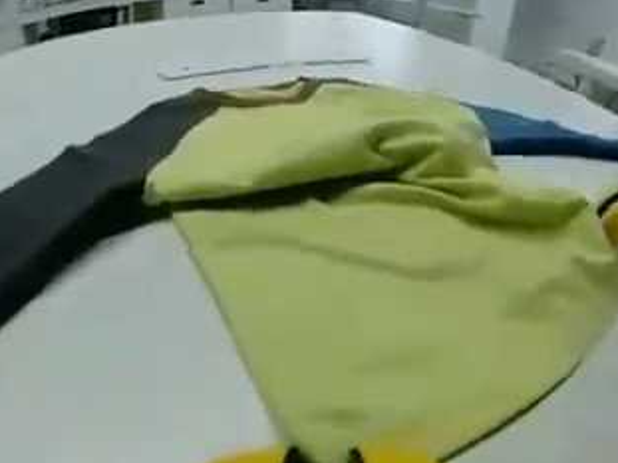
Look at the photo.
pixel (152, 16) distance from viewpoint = 214.4 cm
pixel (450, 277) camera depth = 19.2 cm
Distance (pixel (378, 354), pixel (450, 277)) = 6.3 cm
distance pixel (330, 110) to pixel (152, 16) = 235.0 cm
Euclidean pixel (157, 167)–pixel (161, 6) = 226.6 cm
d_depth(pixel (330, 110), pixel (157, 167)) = 11.2 cm
